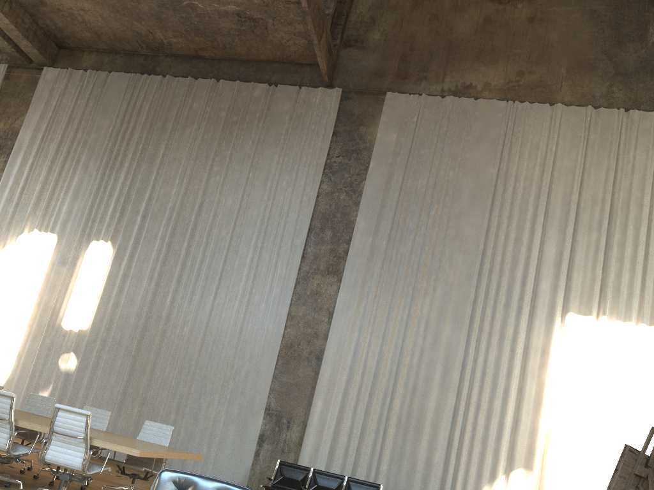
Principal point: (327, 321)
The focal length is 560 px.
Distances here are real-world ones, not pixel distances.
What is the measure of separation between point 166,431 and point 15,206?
335 inches

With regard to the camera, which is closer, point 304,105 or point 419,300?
point 419,300

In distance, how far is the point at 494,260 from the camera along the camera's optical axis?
413 inches

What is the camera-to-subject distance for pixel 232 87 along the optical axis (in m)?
12.7

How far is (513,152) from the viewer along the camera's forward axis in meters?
11.0

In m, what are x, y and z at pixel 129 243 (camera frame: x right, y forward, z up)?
(-4.28, 12.15, 1.68)

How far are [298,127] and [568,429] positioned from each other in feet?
26.6

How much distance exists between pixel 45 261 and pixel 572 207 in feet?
36.1

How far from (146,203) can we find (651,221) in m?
10.1

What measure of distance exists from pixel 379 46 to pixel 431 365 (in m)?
7.29

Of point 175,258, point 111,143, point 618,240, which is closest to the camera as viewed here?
point 618,240

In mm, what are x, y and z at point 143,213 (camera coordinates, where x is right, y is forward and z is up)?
(-4003, 12236, 2344)

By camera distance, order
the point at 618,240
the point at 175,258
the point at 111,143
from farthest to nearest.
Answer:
1. the point at 111,143
2. the point at 175,258
3. the point at 618,240

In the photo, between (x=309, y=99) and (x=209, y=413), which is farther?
(x=309, y=99)

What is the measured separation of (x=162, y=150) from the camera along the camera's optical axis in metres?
12.6

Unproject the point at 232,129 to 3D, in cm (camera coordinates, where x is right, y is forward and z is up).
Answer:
(-210, 1240, 424)

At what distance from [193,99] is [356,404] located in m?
7.92

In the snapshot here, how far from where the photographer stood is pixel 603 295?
32.7 ft

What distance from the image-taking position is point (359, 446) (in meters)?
10.1

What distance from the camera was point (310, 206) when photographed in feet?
38.0

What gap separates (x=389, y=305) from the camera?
35.2 ft

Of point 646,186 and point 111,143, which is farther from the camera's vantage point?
point 111,143

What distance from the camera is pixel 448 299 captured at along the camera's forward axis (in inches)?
412
